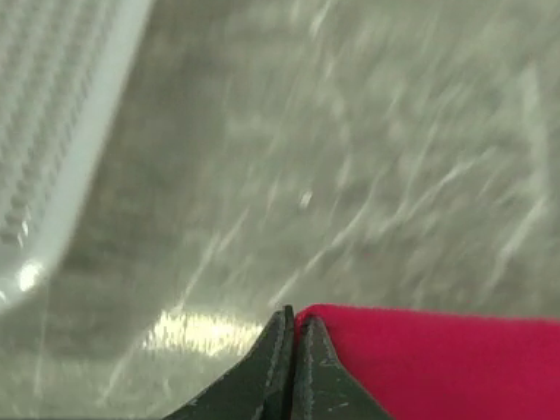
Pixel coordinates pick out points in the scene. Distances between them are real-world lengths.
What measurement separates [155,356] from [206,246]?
0.067 meters

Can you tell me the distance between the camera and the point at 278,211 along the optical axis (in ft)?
1.105

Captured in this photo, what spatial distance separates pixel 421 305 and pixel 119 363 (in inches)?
6.73

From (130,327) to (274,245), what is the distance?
9.1cm

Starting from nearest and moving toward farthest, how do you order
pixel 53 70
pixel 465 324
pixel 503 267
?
1. pixel 465 324
2. pixel 503 267
3. pixel 53 70

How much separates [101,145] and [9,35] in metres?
0.168

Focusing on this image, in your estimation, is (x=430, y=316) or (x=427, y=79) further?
(x=427, y=79)

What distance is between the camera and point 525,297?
324 mm

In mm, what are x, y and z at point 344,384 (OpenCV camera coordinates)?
(11, 29, 94)

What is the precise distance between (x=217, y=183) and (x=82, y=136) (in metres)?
0.113

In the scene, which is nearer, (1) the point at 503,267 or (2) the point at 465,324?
(2) the point at 465,324

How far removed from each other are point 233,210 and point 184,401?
0.110m

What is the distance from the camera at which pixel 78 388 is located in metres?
0.305

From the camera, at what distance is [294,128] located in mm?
353

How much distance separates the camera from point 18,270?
21.9 cm

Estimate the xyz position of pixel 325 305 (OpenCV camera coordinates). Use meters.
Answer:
(0.026, 0.054, 0.319)

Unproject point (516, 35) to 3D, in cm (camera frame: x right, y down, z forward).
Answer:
(15.7, -11.5, 37.7)

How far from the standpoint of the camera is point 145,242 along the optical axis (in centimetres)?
33.0

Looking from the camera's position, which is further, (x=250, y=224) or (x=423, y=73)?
(x=423, y=73)

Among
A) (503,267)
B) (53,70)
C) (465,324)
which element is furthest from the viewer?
(53,70)

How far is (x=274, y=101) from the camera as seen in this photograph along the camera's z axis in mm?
357

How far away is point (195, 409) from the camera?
85 millimetres

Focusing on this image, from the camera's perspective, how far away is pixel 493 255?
332mm
